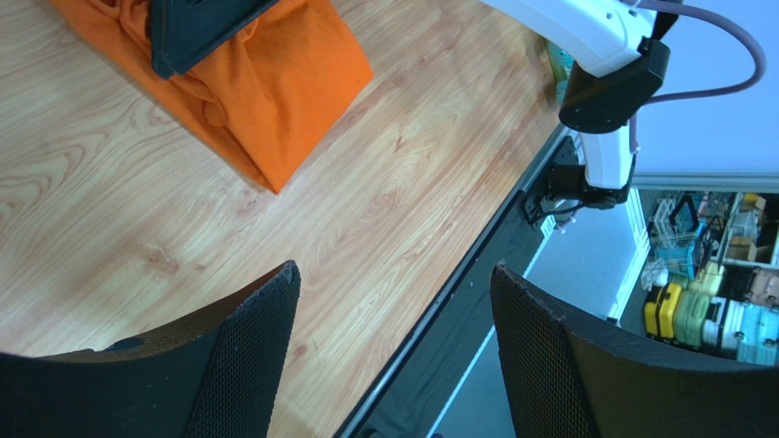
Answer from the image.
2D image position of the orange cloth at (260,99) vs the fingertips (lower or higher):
higher
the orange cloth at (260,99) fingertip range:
255 millimetres
